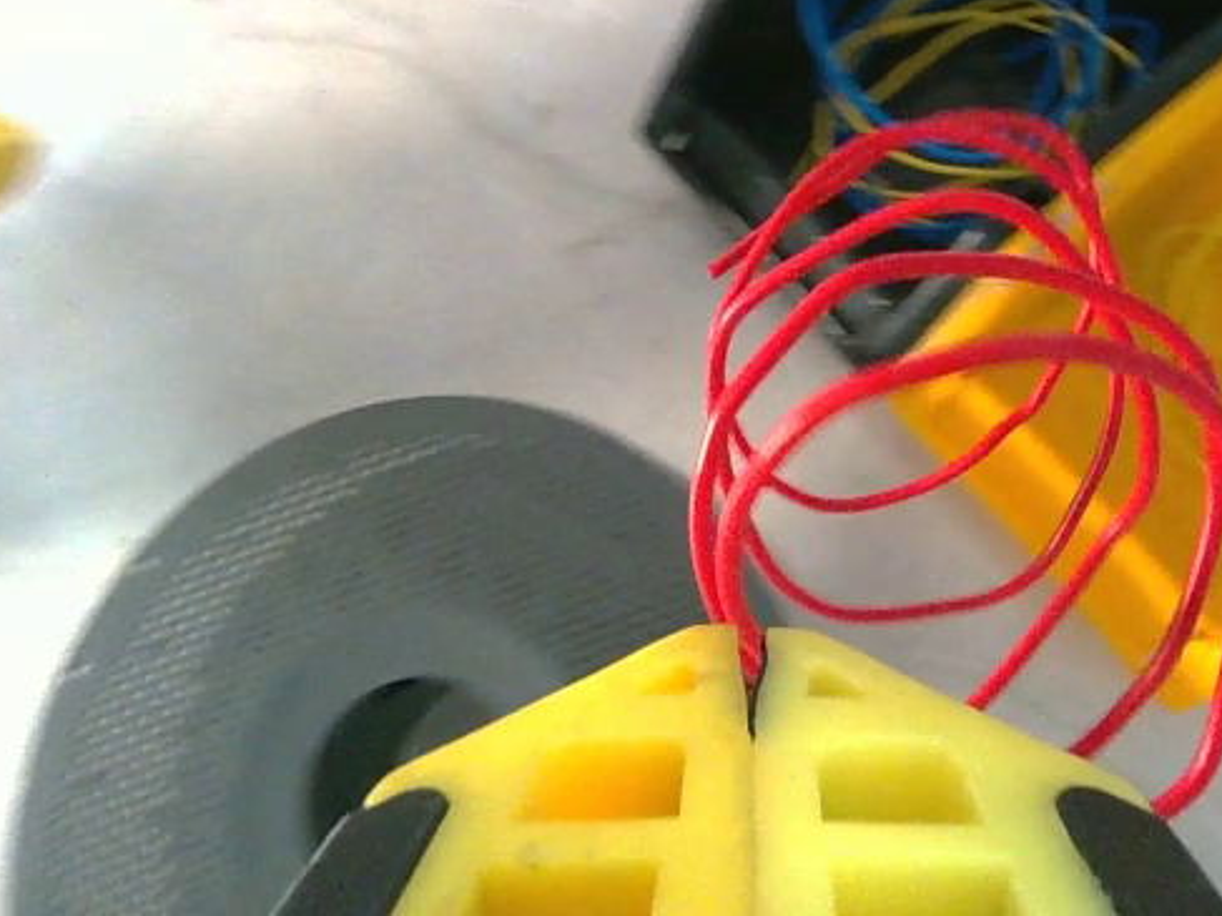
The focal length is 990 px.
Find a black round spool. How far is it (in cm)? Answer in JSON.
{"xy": [422, 563], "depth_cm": 25.3}
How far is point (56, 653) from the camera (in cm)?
31.9
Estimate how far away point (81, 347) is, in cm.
35.4
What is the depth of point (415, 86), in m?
0.381
